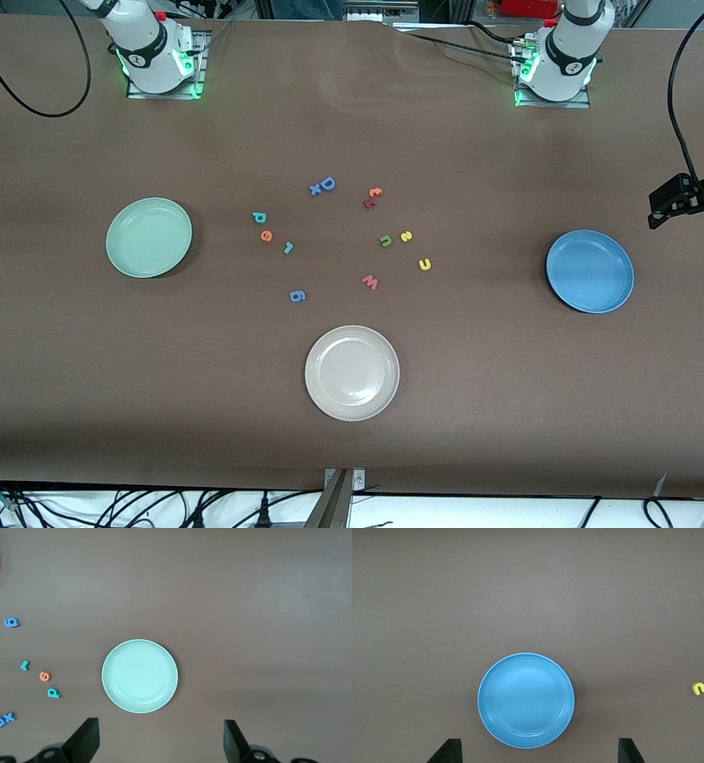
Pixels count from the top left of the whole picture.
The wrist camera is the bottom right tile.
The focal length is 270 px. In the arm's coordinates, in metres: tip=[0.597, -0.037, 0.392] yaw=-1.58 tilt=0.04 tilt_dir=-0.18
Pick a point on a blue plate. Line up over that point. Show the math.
Blue plate: pixel (526, 700)
Where the gripper would land: (551, 664)
Error right in the picture ≈ -0.056 m
Error up in the picture ≈ -0.078 m
Picture right, in the arm's axes = (cos(yaw), sin(yaw)) = (cos(-1.58), sin(-1.58)) = (-0.009, -1.000)
Picture up, in the arm's axes = (-sin(yaw), cos(yaw)) = (1.000, -0.009)
Move = error right × picture right + error up × picture up = -0.056 × (-0.009, -1.000) + (-0.078) × (1.000, -0.009) = (-0.077, 0.057) m
Target = tip + move = (0.597, -0.037) + (-0.077, 0.057) = (0.520, 0.020) m
Length of the move = √((-0.077)² + 0.057²) = 0.096 m
Already lined up (within 0.02 m)? 0.096 ≥ 0.02, so no
